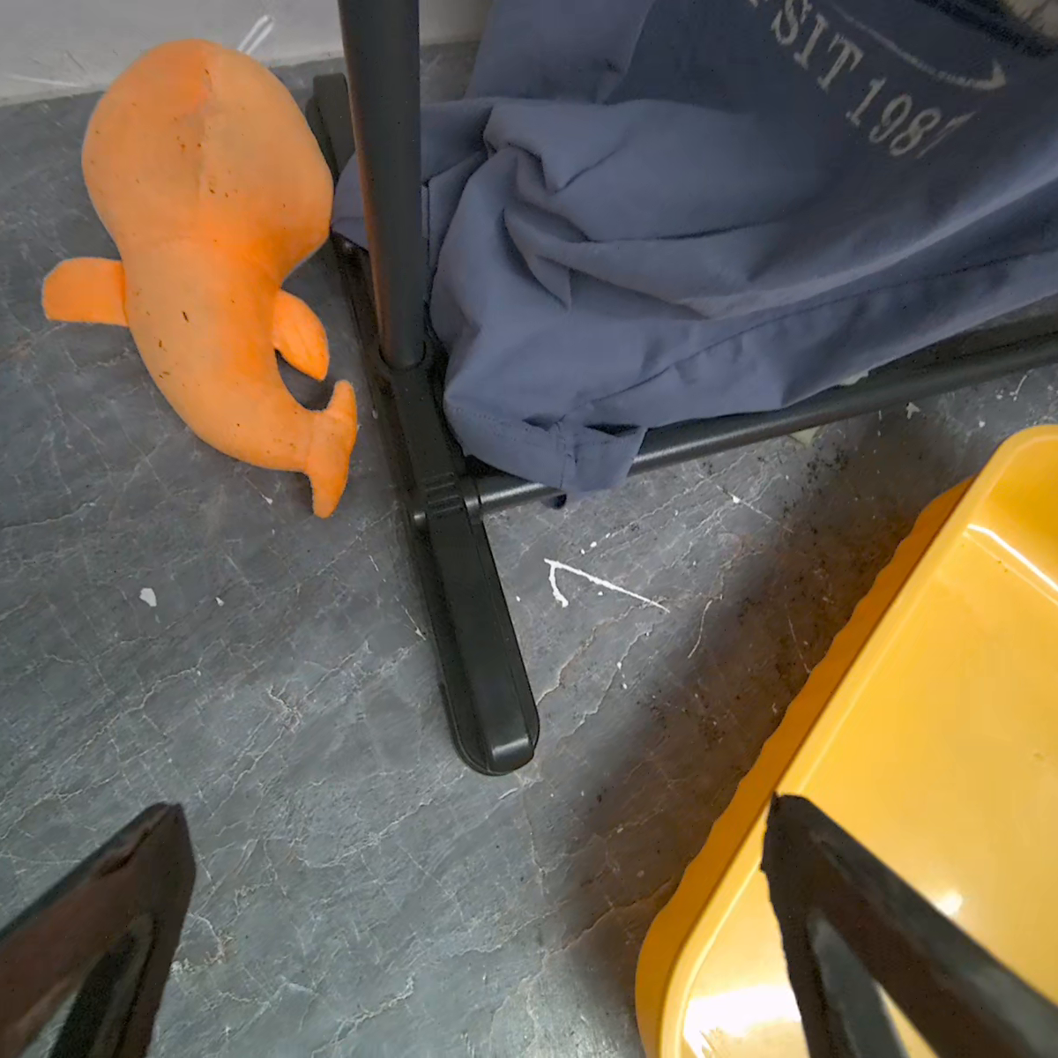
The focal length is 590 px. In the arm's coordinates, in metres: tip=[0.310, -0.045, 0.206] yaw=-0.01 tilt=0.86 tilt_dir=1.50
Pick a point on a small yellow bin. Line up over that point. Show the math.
Small yellow bin: pixel (1054, 718)
Where the gripper would land: (444, 792)
Offset right in the picture ≈ 0.316 m
Offset up in the picture ≈ 0.032 m
Picture right, in the arm's axes = (cos(yaw), sin(yaw)) = (cos(-0.01), sin(-0.01)) = (1.000, -0.010)
Picture up, in the arm's axes = (-sin(yaw), cos(yaw)) = (0.010, 1.000)
Move = offset right × picture right + offset up × picture up = 0.316 × (1.000, -0.010) + 0.032 × (0.010, 1.000) = (0.316, 0.029) m
Target = tip + move = (0.310, -0.045) + (0.316, 0.029) = (0.626, -0.016) m
Length of the move = √(0.316² + 0.029²) = 0.317 m
Lined up already (within 0.02 m)? 0.317 ≥ 0.02, so no
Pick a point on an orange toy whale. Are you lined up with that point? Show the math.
Orange toy whale: pixel (203, 160)
Where the gripper would land: (444, 792)
Offset right in the picture ≈ -0.118 m
Offset up in the picture ≈ 0.250 m
Picture right, in the arm's axes = (cos(yaw), sin(yaw)) = (cos(-0.01), sin(-0.01)) = (1.000, -0.010)
Picture up, in the arm's axes = (-sin(yaw), cos(yaw)) = (0.010, 1.000)
Move = offset right × picture right + offset up × picture up = -0.118 × (1.000, -0.010) + 0.250 × (0.010, 1.000) = (-0.115, 0.251) m
Target = tip + move = (0.310, -0.045) + (-0.115, 0.251) = (0.195, 0.206) m
Length of the move = √((-0.115)² + 0.251²) = 0.276 m
Lined up (within 0.02 m)? 0.276 ≥ 0.02, so no
